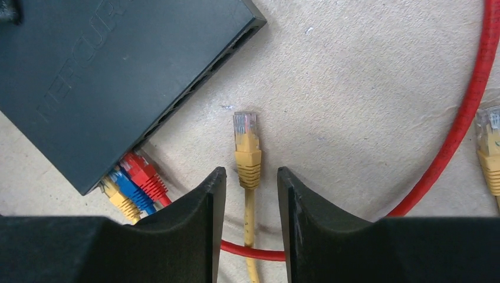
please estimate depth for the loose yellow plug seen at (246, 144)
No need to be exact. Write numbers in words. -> One hundred forty millimetres
